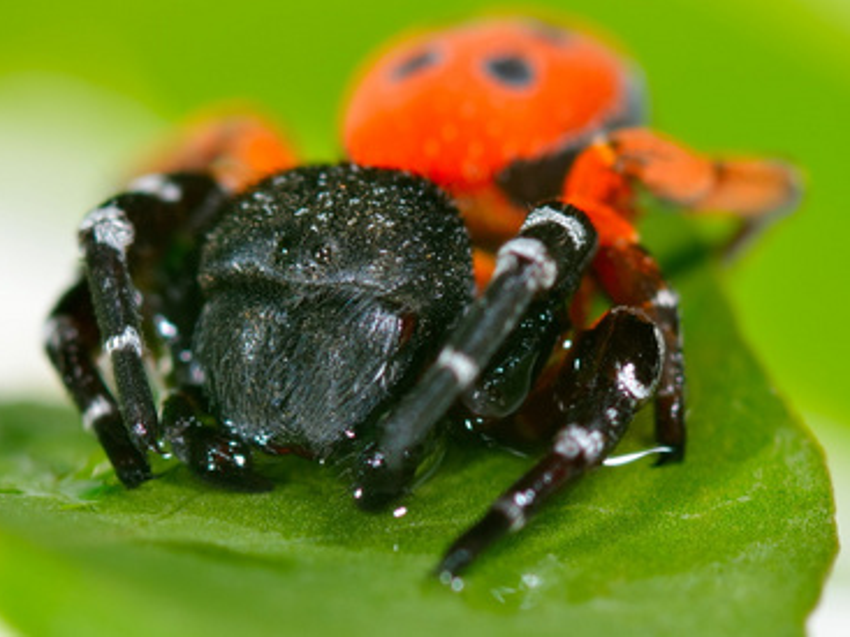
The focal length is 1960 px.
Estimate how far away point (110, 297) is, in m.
0.034
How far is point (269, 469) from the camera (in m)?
0.033
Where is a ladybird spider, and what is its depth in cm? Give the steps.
Location: (401, 276)
Edges: (54, 360), (790, 179)
Apparent span = sqrt((790 - 54)**2 + (360 - 179)**2) = 758 px
Actual span ~ 1.3 cm
Depth = focal length * actual span / apparent span = 1960 * 1.3 / 758 = 3.4 cm
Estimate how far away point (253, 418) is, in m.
0.032
